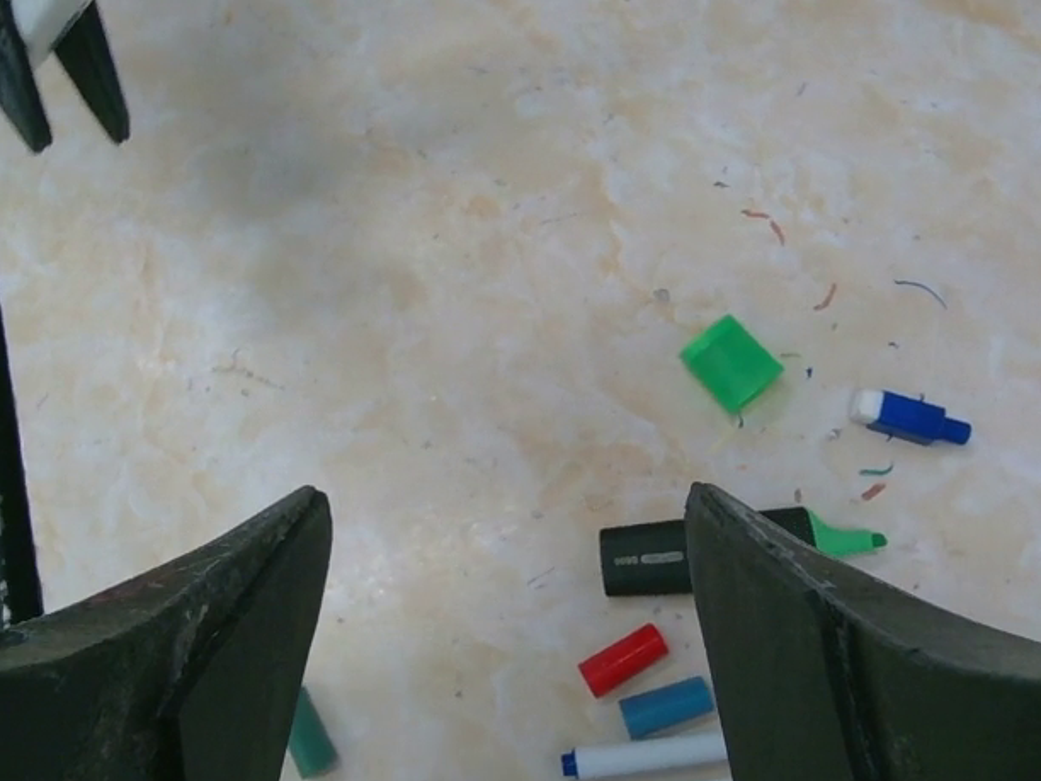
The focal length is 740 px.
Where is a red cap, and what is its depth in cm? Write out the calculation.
Pixel: (640, 649)
Edge pixels: (587, 681), (663, 636)
Apparent size = sqrt((663 - 587)**2 + (681 - 636)**2) = 88 px
Actual size ~ 3.0 cm
Distance from the camera = focal length * actual size / apparent size = 740 * 3.0 / 88 = 25.2 cm
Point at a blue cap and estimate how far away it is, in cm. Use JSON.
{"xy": [660, 708], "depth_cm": 24.6}
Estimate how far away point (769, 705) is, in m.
0.101
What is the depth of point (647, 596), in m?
0.259
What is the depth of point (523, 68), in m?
0.333
